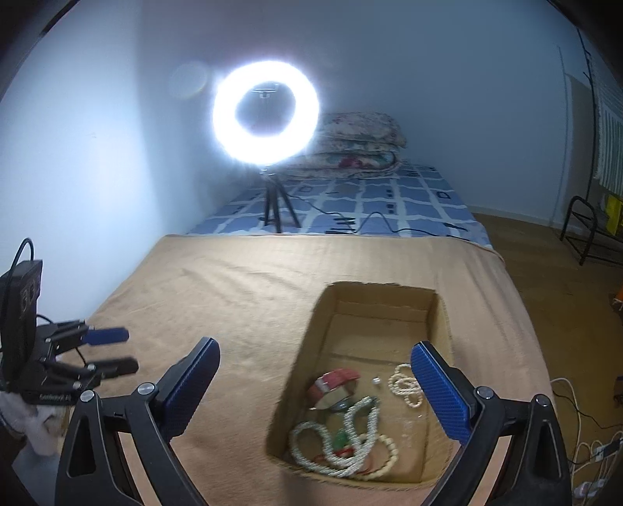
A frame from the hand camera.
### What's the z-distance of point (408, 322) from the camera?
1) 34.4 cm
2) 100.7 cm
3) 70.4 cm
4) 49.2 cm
1) 34.4 cm

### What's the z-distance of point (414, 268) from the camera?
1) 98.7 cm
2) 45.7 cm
2) 45.7 cm

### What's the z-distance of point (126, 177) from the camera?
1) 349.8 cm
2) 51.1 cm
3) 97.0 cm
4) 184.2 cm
2) 51.1 cm

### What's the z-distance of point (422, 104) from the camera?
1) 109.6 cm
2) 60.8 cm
1) 109.6 cm

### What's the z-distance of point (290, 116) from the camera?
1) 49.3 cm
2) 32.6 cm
1) 49.3 cm

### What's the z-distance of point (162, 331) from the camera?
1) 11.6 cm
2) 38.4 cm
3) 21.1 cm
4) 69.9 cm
2) 38.4 cm

